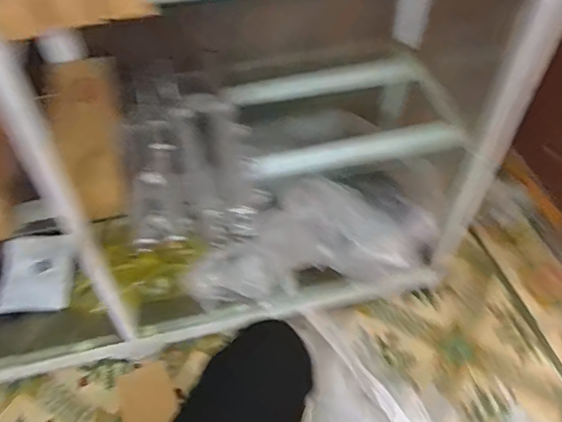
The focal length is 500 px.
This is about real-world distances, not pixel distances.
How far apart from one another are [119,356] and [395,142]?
2.458ft

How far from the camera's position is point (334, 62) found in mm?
1063

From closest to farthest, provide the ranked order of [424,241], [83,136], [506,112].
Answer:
[506,112] → [83,136] → [424,241]

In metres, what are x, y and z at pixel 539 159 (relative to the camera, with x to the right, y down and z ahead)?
(0.652, -0.129, 1.275)

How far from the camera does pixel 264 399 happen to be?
0.65 meters

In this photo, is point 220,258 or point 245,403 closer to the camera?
point 245,403

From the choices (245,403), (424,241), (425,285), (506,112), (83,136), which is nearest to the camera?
(245,403)

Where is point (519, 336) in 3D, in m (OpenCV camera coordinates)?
(0.554, 0.292, 1.177)

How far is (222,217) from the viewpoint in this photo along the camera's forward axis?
2.591ft

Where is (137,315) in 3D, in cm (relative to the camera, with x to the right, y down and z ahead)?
(-31.5, 22.9, 110.8)

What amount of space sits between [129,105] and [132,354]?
0.54m

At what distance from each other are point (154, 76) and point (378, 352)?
0.79 meters

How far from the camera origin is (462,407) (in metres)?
1.09

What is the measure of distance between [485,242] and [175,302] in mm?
832

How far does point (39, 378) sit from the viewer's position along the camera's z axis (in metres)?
1.12

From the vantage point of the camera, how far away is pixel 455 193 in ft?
3.30

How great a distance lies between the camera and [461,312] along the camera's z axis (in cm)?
118.8

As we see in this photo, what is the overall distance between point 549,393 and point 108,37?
46.23 inches

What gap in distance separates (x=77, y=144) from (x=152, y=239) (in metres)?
0.36

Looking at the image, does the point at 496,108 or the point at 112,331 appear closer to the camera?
the point at 496,108

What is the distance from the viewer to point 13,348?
1086 millimetres

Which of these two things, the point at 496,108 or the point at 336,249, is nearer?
the point at 496,108

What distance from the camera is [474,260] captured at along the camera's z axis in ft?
4.49
